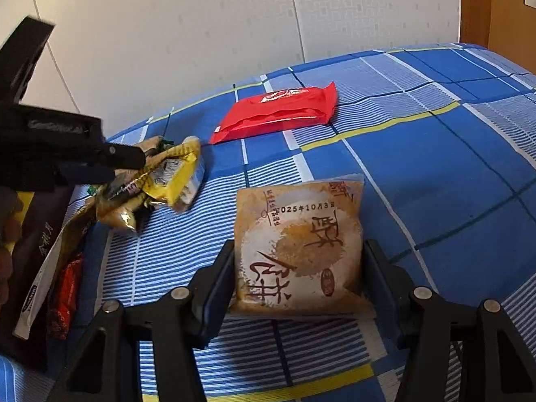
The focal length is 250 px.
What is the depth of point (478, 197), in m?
0.131
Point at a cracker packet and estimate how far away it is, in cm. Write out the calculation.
Location: (298, 236)
Edge pixels: (235, 247), (362, 245)
Apparent span = √((362 - 235)² + (247 - 245)²) = 127 px
Physical span ≈ 5.7 cm
Depth = focal length · physical span / apparent span = 250 · 5.7 / 127 = 11.2 cm
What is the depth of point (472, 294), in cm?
9.4
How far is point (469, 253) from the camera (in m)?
0.109
